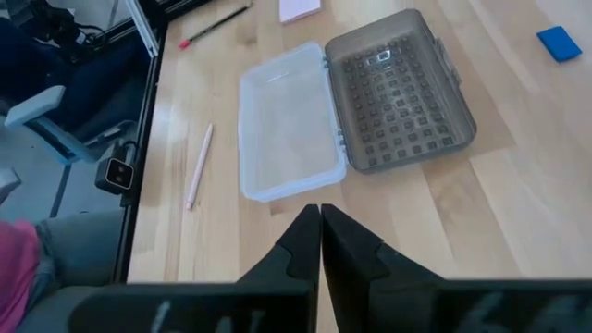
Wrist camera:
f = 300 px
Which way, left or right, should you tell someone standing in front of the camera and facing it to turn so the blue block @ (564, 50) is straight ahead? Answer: left
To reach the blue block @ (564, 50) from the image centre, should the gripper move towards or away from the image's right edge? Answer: towards
